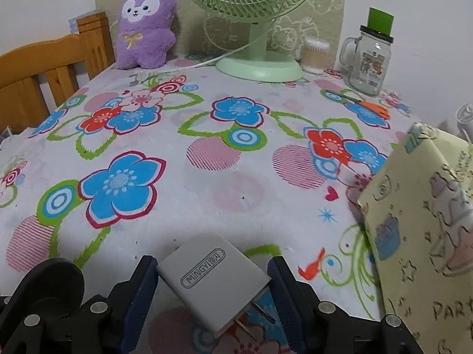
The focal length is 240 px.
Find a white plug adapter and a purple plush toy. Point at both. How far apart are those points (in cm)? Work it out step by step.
White plug adapter: pixel (210, 276), depth ≈ 10.8 cm
Purple plush toy: pixel (145, 26), depth ≈ 36.3 cm
Difference across the image ≈ 40.4 cm
Depth difference = 36.3 - 10.8 = 25.5 cm
Distance = sqrt(difference across the image^2 + depth difference^2) = sqrt(40.4^2 + 25.5^2) = 47.8 cm
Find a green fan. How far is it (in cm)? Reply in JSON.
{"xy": [246, 7], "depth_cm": 25.8}
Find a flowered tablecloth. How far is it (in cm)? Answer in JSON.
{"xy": [214, 168], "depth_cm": 21.8}
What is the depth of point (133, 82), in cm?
36.5
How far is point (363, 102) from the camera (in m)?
0.340
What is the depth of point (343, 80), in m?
0.411
